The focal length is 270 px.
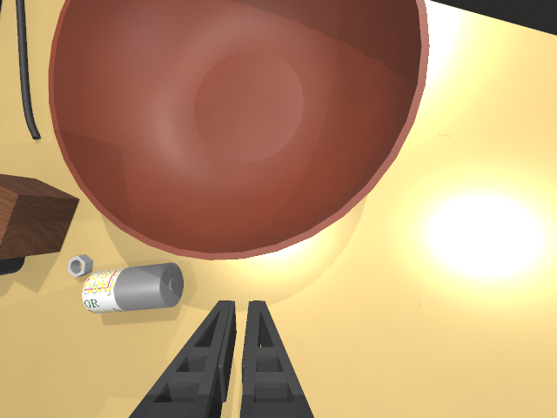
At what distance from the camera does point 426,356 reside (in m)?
0.151

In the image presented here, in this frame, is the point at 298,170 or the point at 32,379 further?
the point at 32,379

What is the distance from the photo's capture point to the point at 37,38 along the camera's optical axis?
20.0 centimetres

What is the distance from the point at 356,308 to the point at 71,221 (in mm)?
199

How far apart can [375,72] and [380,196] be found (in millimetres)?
65

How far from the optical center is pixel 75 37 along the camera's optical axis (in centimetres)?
13.9

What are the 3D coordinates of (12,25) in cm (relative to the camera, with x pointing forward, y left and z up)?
(20.4, 20.0, 13.8)

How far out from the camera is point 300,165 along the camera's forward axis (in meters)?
0.158

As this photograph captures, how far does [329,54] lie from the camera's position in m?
0.154

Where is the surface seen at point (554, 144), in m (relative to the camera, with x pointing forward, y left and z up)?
(0.144, -0.147, 0.034)

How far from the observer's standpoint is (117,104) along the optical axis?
0.158 m

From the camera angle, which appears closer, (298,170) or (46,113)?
(298,170)

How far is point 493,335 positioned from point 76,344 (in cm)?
26.0

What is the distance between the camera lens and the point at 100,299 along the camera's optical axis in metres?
0.155

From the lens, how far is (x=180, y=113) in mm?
174

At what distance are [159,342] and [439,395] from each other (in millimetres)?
169
